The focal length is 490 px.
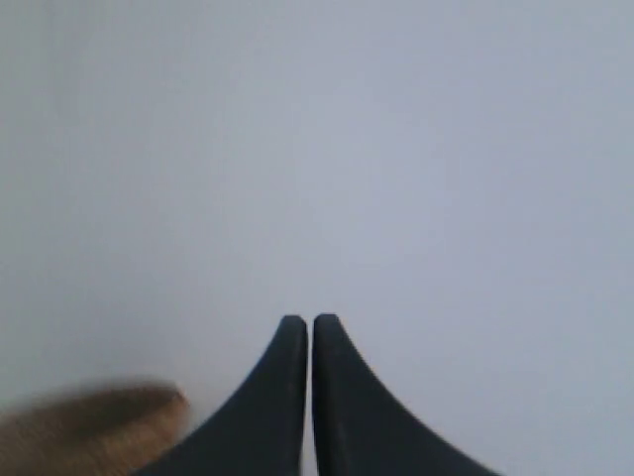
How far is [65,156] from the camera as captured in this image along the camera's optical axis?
544 millimetres

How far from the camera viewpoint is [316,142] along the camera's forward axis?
1.674 feet

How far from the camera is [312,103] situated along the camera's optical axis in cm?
50.7

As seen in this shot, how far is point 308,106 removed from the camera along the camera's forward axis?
507 mm

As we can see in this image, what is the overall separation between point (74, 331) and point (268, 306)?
8.97 inches

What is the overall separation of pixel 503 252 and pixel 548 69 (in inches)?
7.13

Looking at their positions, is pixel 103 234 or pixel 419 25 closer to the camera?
pixel 419 25

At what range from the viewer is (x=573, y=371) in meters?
0.49

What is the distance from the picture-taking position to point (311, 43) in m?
0.50

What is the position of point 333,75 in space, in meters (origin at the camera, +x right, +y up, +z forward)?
(0.018, 0.145, 0.500)

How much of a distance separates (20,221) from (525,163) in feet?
1.80

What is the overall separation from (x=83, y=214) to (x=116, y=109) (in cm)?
12.2

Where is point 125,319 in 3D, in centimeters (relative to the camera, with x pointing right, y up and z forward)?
(-21.4, -11.4, 55.2)

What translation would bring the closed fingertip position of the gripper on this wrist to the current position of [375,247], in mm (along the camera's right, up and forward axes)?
(64, 1, 392)

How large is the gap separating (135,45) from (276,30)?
0.502 ft

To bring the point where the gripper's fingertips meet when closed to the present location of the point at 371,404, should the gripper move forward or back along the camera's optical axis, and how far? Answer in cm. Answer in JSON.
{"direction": "back", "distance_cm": 4.1}

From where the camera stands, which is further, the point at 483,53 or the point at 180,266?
the point at 180,266

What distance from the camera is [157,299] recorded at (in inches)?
21.49

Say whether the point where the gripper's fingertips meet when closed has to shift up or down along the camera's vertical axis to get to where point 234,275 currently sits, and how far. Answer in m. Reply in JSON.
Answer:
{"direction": "down", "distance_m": 0.030}

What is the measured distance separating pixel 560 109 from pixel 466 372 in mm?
277

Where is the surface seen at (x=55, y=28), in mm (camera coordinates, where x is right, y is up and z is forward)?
(-279, 203, 529)

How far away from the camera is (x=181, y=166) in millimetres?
530

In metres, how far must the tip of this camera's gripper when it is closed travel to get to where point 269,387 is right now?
0.04

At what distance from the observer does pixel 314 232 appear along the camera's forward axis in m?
0.52

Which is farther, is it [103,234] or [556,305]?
[103,234]
